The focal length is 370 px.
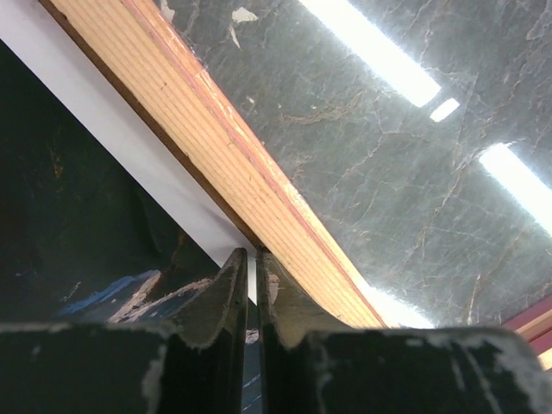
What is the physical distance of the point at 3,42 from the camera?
0.334ft

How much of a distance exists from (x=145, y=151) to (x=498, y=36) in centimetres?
13.1

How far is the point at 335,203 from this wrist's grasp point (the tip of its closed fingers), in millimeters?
40

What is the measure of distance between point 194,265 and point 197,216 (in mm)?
23

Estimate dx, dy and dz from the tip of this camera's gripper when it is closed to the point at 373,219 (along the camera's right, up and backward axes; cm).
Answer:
(5.1, 1.4, -1.1)

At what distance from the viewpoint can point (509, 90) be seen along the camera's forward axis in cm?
14.7

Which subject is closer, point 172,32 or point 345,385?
point 345,385

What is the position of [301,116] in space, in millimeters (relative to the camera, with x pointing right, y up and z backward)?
(9, 32, -135)

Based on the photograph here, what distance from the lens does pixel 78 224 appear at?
13.2cm

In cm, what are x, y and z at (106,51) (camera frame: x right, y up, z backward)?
(-4.9, 4.5, -10.4)

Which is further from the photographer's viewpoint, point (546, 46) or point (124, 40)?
point (546, 46)

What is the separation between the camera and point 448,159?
155mm

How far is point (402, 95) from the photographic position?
13.9 cm

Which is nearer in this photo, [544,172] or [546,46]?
[546,46]

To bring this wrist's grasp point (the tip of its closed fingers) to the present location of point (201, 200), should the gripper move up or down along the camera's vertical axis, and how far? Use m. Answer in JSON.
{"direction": "up", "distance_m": 0.022}

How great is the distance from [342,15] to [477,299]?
15.2cm

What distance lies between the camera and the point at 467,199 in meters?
0.17

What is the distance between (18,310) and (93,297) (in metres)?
0.03

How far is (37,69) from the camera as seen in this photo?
0.343 feet

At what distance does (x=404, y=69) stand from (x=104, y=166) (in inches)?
4.36

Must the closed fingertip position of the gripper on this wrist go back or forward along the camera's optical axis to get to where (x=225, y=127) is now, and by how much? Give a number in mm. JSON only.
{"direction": "back", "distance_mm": 31}

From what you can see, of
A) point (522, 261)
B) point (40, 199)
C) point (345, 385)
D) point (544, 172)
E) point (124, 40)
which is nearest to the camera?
point (345, 385)

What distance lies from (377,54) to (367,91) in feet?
0.04

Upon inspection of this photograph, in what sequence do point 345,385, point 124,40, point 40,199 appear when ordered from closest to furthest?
point 345,385
point 124,40
point 40,199

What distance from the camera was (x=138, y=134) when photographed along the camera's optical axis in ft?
0.39

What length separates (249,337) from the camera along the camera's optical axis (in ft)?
0.55

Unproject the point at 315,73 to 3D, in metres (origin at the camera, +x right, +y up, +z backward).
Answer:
(0.013, 0.046, -0.129)
